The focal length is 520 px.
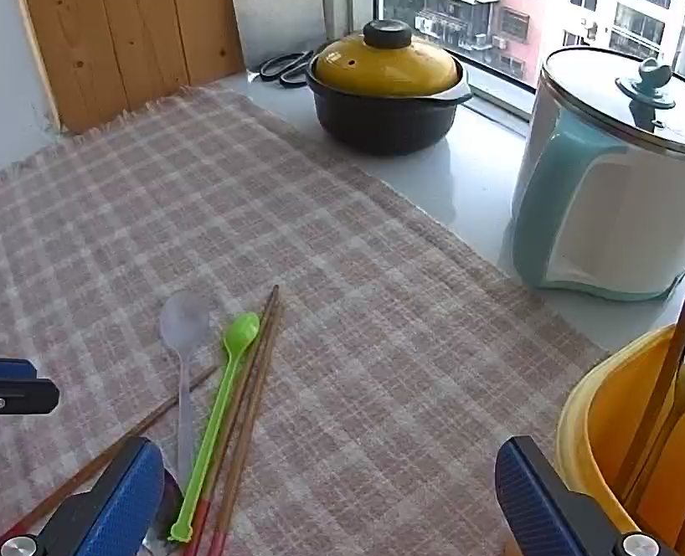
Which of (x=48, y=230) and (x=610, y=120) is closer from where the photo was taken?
(x=610, y=120)

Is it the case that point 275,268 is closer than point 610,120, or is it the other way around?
point 610,120

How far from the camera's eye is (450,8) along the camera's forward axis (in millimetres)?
628

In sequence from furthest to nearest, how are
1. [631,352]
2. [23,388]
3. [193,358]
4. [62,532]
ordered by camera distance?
1. [193,358]
2. [23,388]
3. [631,352]
4. [62,532]

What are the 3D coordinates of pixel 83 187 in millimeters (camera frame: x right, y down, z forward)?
(-278, -101, 501)

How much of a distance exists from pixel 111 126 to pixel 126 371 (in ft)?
1.295

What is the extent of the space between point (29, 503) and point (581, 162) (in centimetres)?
41.0

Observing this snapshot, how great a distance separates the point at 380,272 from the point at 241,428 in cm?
16.5

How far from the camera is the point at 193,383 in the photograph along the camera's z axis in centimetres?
33.0

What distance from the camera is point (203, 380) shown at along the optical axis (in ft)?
1.095

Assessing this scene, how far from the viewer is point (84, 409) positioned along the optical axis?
0.316 m

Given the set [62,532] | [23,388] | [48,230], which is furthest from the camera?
[48,230]

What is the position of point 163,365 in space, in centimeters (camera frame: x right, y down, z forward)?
(-12.5, 6.1, 34.3)

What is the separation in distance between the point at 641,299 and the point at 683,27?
289mm

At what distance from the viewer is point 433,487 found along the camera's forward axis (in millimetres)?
279

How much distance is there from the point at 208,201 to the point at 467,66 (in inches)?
15.74

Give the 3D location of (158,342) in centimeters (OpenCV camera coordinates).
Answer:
(-13.4, 4.6, 35.7)

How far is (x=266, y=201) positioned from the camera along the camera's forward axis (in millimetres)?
468

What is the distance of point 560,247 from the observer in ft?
1.131

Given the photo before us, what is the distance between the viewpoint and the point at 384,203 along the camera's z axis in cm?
46.1

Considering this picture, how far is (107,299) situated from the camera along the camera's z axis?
1.274 feet

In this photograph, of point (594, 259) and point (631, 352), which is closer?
point (631, 352)

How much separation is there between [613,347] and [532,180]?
0.142 m
